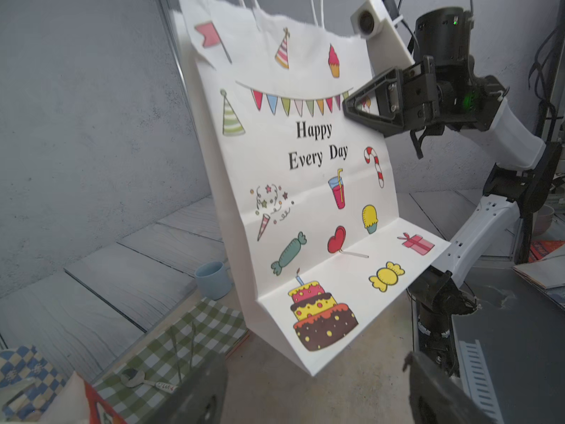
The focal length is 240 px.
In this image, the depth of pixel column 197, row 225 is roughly 91 centimeters.
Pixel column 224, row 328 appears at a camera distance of 61 centimeters.
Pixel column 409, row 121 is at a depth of 26 centimeters.
